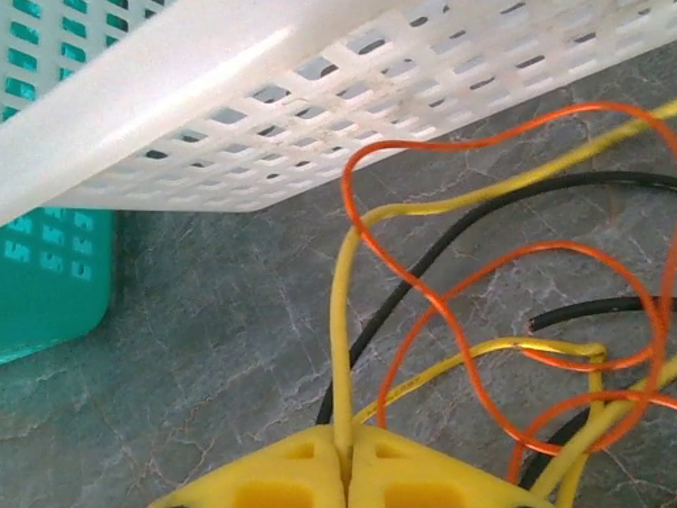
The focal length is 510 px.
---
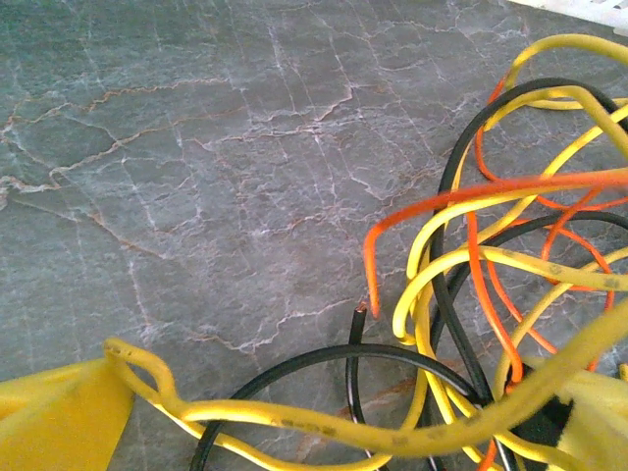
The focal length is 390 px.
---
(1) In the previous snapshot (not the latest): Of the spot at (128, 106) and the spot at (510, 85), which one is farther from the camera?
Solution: spot at (510, 85)
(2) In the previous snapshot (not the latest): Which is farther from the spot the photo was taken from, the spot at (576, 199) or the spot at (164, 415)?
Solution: spot at (164, 415)
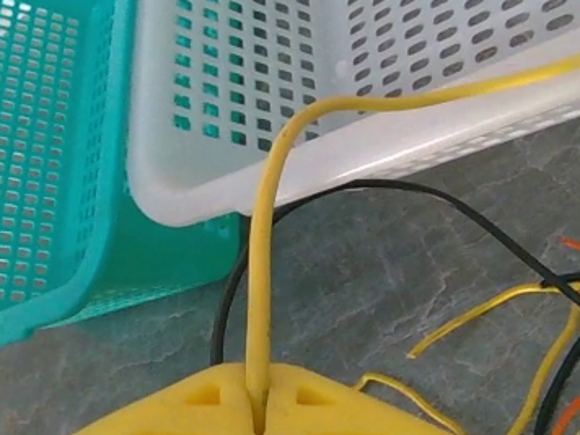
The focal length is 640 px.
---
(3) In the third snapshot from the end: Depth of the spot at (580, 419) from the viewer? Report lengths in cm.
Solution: 12.1
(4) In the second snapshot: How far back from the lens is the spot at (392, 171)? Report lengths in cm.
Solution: 12.8
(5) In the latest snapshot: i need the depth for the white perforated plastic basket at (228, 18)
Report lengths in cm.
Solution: 30.0
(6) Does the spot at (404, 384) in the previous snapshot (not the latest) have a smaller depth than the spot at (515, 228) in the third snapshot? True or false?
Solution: True
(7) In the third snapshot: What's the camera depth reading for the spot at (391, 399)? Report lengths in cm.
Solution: 27.4
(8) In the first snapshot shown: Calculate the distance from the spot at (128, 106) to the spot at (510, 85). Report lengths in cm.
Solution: 9.4
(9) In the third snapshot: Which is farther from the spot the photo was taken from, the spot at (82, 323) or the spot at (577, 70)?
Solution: spot at (82, 323)
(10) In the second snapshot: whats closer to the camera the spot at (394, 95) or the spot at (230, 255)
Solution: spot at (230, 255)
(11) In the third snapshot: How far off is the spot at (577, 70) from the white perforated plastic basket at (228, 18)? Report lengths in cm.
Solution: 19.5
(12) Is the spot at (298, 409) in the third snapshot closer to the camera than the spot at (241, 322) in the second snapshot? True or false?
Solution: True
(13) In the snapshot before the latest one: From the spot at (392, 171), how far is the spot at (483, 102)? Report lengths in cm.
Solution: 5.1
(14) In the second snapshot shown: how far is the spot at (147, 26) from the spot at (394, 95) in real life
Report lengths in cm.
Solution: 8.5
